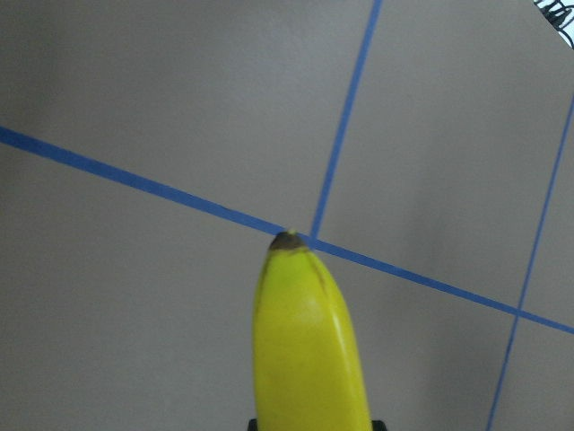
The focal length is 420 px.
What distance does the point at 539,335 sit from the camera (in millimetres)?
653

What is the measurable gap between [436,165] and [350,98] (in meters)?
0.147

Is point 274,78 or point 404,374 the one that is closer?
point 274,78

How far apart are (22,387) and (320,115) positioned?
330 millimetres

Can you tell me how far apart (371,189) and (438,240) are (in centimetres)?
12.6

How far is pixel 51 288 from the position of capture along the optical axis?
0.986 ft

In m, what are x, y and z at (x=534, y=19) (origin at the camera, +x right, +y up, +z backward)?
(0.331, 0.265, -0.555)

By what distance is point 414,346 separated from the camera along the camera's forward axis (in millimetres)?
507

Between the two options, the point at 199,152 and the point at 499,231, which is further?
the point at 499,231

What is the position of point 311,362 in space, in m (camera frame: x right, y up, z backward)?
(0.007, -0.041, -0.119)

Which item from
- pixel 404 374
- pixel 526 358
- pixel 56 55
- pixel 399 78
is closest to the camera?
pixel 56 55

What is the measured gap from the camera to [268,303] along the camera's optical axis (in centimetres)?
13.2

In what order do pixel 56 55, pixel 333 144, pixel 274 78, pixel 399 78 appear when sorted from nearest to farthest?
pixel 56 55 < pixel 274 78 < pixel 333 144 < pixel 399 78

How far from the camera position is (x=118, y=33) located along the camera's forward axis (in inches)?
11.97

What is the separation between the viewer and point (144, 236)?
1.082ft

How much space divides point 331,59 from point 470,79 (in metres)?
0.208

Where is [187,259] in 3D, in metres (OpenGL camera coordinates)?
(-0.083, -0.036, -0.350)

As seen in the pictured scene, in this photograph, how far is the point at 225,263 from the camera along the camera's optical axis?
0.368 metres

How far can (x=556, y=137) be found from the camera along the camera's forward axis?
61.7 cm

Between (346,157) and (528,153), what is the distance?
0.324 m

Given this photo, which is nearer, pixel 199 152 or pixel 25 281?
pixel 25 281

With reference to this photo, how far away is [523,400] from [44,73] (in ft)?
2.469

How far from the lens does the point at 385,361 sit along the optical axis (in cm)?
48.4
